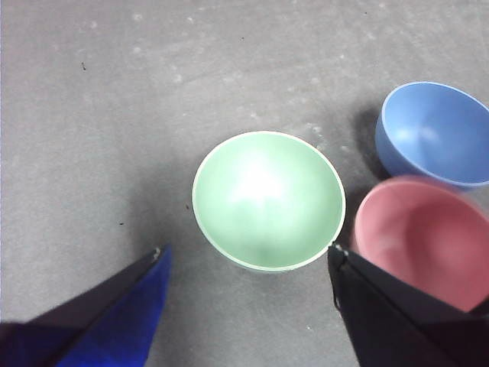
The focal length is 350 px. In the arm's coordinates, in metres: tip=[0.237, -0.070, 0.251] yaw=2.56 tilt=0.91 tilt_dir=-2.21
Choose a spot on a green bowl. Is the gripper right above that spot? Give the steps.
Green bowl: at (269, 194)
Going straight down, the gripper lands at: (235, 342)
Error right in the image ~ 0.038 m
Error up in the image ~ 0.160 m
Image right, in the arm's axes = (cos(yaw), sin(yaw)) = (cos(2.56), sin(2.56)) = (-0.836, 0.549)
Image up, in the arm's axes = (-sin(yaw), cos(yaw)) = (-0.549, -0.836)
Move = error right * image right + error up * image up = 0.038 * (-0.836, 0.549) + 0.160 * (-0.549, -0.836) = (-0.120, -0.113) m
Target = tip + move = (0.237, -0.070) + (-0.120, -0.113) = (0.117, -0.183) m
Distance to move = sqrt((-0.120)**2 + (-0.113)**2) = 0.165 m
Lined up (within 0.02 m)? 0.165 >= 0.02, so no
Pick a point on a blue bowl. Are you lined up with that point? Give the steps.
Blue bowl: at (432, 130)
Going straight down, the gripper lands at: (235, 342)
Error right in the image ~ 0.259 m
Error up in the image ~ 0.256 m
Image right, in the arm's axes = (cos(yaw), sin(yaw)) = (cos(2.56), sin(2.56)) = (-0.836, 0.549)
Image up, in the arm's axes = (-sin(yaw), cos(yaw)) = (-0.549, -0.836)
Move = error right * image right + error up * image up = 0.259 * (-0.836, 0.549) + 0.256 * (-0.549, -0.836) = (-0.357, -0.072) m
Target = tip + move = (0.237, -0.070) + (-0.357, -0.072) = (-0.120, -0.142) m
Distance to move = sqrt((-0.357)**2 + (-0.072)**2) = 0.364 m
Lined up (within 0.02 m)? 0.364 >= 0.02, so no
